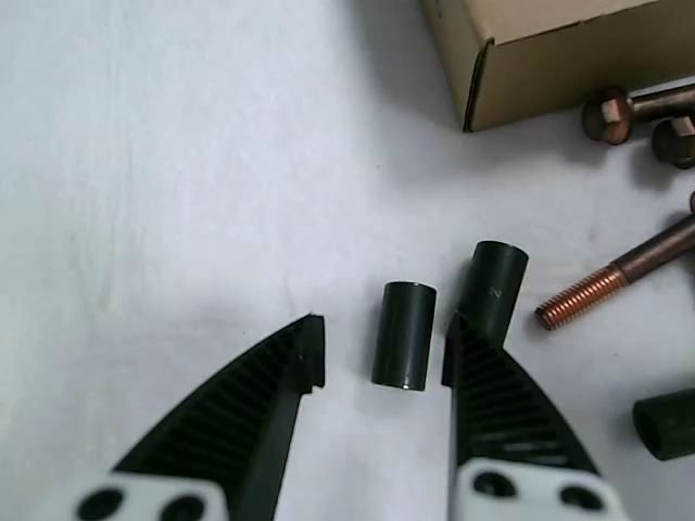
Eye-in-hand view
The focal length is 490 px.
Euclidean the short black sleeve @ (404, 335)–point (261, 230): 68 mm
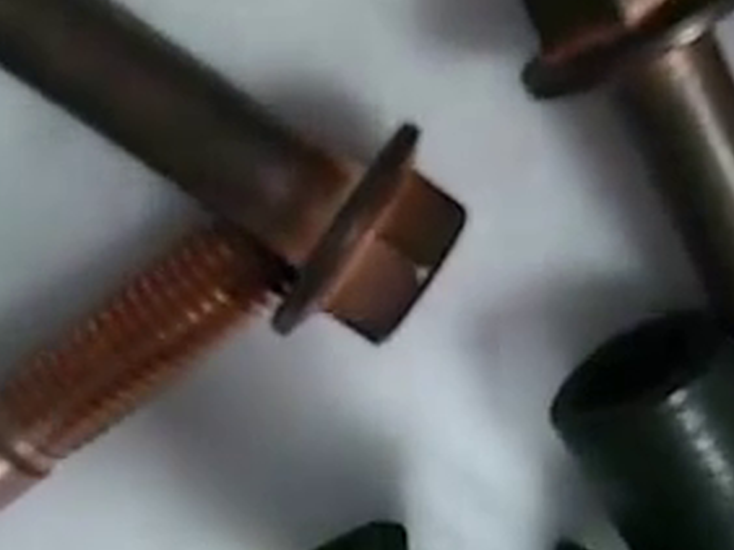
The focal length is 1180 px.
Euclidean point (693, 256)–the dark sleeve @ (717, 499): 23 mm
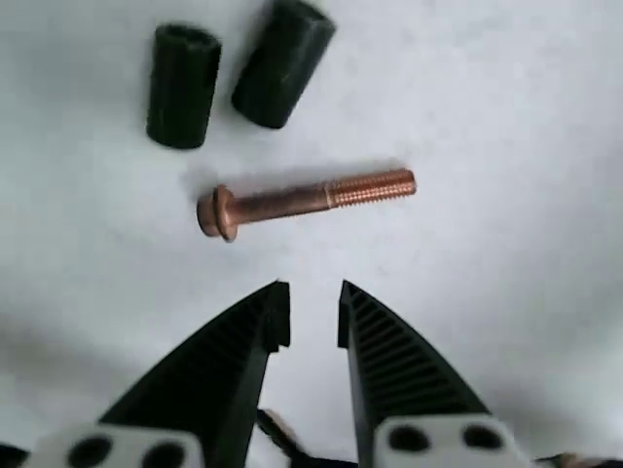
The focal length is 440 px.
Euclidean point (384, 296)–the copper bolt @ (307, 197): 61 mm
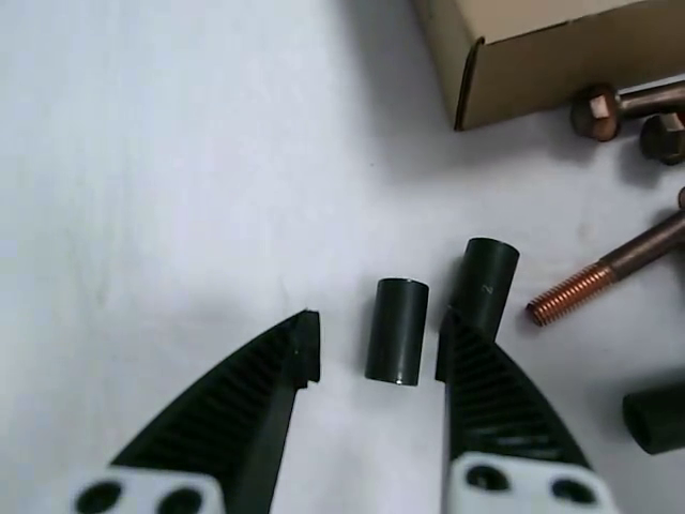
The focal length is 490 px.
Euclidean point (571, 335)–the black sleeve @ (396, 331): 60 mm
